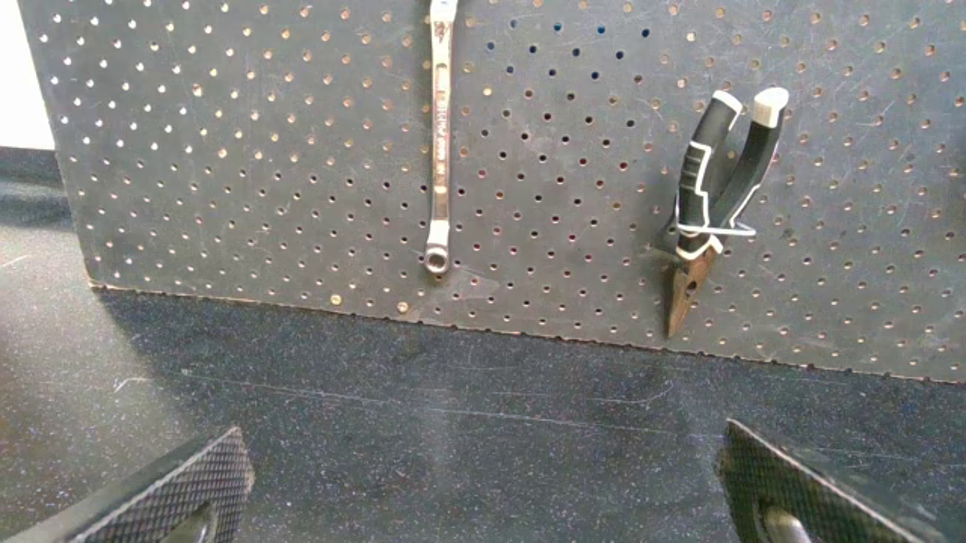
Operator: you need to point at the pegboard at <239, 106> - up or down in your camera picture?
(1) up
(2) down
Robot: 1
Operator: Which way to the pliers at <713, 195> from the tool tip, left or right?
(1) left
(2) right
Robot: 2
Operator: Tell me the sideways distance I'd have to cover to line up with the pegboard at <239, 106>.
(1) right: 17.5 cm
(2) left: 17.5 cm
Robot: 2
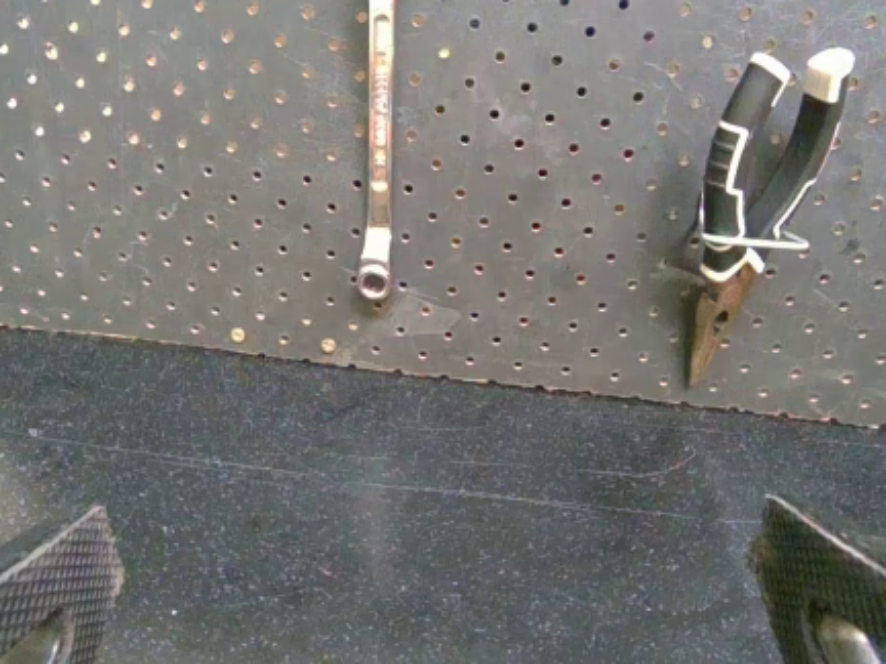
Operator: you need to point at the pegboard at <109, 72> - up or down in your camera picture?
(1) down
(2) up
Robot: 2
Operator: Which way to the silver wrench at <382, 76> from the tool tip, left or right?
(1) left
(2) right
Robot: 1
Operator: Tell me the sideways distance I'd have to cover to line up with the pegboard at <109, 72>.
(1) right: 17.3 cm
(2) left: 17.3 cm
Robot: 2
